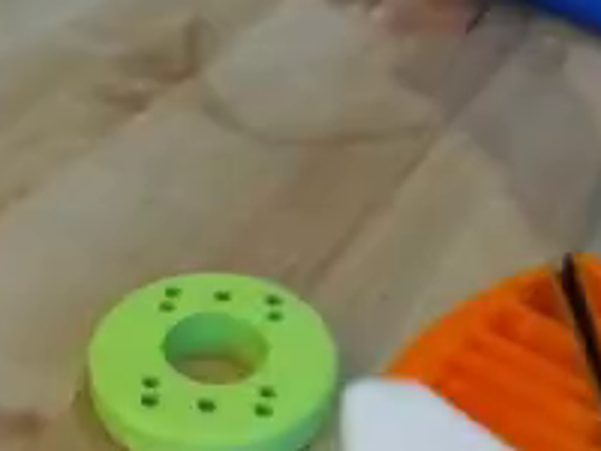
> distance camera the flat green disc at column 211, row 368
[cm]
Roughly 40.2 centimetres
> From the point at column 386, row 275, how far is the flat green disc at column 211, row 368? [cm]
Roughly 9.6 centimetres
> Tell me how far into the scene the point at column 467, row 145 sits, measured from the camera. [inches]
Roughly 21.6 inches
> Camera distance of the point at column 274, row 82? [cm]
Roughly 58.4 centimetres
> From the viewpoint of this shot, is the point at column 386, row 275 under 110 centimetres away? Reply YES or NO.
YES
